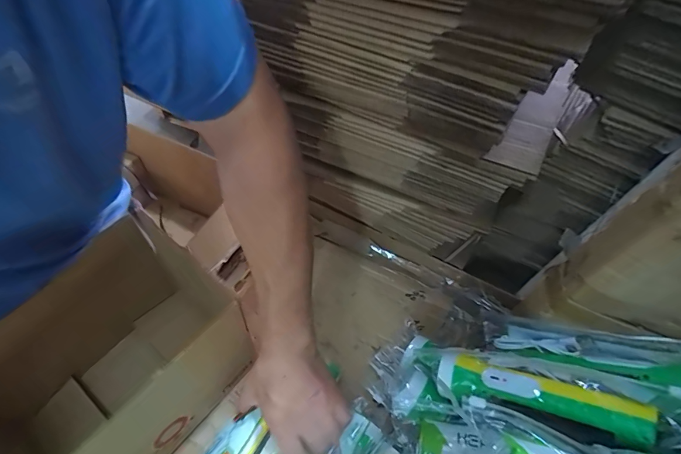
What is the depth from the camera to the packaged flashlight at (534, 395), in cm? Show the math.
Opposite edges: (437, 367), (657, 431)
Actual size across the line of sight: about 21.1 cm
Size in pixels = sqrt((657 - 437)^2 + (431 - 367)^2) = 229 px
Focal length: about 370 px
Depth = focal length * actual size / size in pixels = 370 * 21.1 / 229 = 34.1 cm
